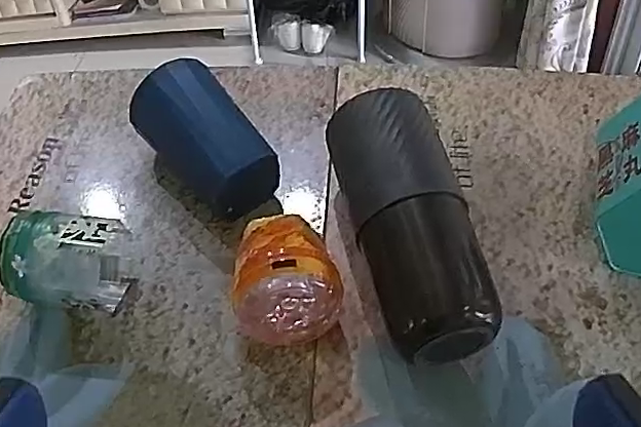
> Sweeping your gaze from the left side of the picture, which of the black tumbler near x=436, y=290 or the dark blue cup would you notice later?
The black tumbler
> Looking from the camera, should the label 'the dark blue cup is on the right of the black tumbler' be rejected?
Yes
